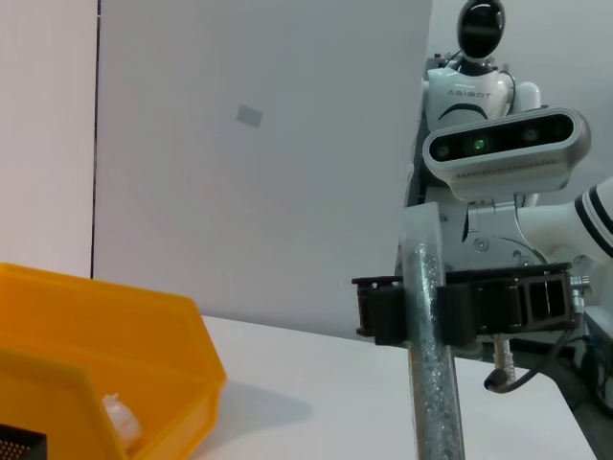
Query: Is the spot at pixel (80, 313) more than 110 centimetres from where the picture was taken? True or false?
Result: False
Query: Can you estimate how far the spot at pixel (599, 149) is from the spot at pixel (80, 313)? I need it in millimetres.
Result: My estimate is 2454 millimetres.
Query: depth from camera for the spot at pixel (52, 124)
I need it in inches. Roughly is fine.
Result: Estimated at 26 inches.
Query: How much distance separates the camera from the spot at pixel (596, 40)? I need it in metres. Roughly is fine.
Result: 2.37 metres from the camera.
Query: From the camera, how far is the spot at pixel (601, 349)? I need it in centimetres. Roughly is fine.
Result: 238 centimetres.
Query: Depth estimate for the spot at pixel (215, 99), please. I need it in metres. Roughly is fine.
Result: About 0.72 metres from the camera.
